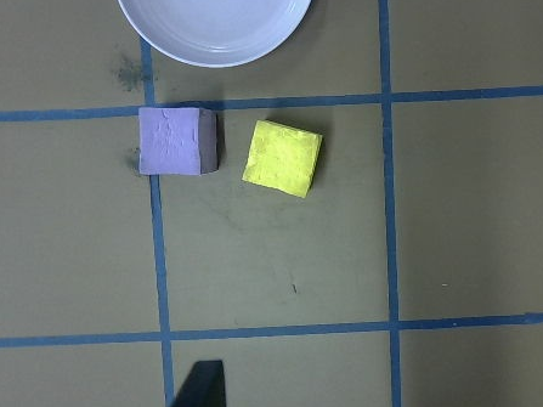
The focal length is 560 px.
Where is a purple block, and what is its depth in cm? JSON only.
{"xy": [176, 136], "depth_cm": 51.7}
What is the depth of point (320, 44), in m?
0.571
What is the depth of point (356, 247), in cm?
58.6
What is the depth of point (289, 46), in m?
0.571
